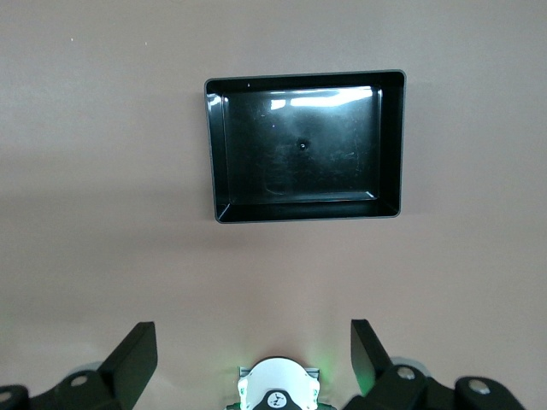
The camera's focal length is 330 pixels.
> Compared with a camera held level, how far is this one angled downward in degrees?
77°
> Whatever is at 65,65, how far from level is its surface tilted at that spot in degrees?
0°
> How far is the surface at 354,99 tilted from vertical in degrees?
90°
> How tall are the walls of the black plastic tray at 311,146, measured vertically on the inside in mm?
71 mm
